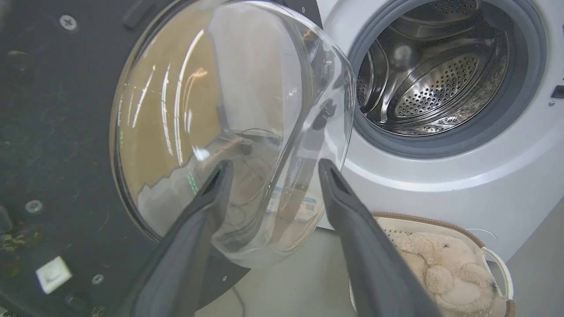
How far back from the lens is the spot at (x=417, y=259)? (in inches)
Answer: Approximately 18.9 in.
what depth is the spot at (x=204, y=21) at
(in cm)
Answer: Roughly 17.4 cm from the viewpoint.
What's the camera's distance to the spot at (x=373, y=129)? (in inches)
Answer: Estimated at 19.3 in.
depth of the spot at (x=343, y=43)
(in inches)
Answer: Roughly 16.4 in.
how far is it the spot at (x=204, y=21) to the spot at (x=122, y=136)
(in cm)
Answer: I get 11.1 cm.
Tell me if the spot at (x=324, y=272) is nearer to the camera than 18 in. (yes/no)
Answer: No
